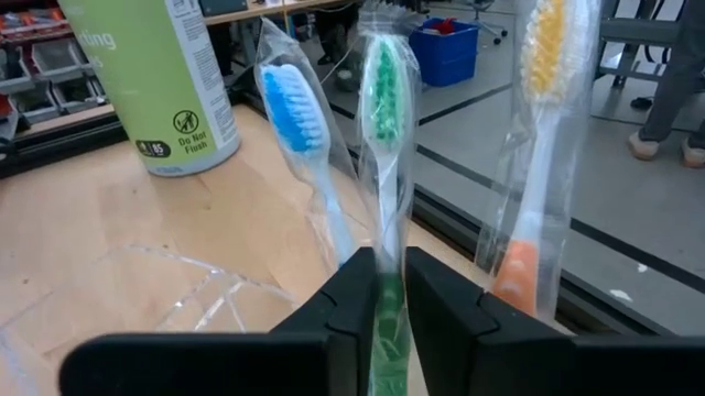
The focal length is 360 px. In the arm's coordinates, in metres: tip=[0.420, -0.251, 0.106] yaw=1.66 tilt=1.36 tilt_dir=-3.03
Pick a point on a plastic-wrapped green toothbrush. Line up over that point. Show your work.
Plastic-wrapped green toothbrush: at (383, 132)
Spot straight below the gripper: (388, 259)
Error right in the image ≈ 0.002 m
Error up in the image ≈ 0.015 m
Image right, in the arm's axes = (cos(yaw), sin(yaw)) = (cos(1.66), sin(1.66)) = (-0.089, 0.996)
Image up, in the arm's axes = (-sin(yaw), cos(yaw)) = (-0.996, -0.089)
Move = error right × image right + error up × image up = 0.002 × (-0.089, 0.996) + 0.015 × (-0.996, -0.089) = (-0.015, 0.001) m
Target = tip + move = (0.420, -0.251) + (-0.015, 0.001) = (0.405, -0.250) m
Distance to move = √((-0.015)² + 0.001²) = 0.015 m
Already lined up (within 0.02 m)? 0.015 < 0.02, so yes
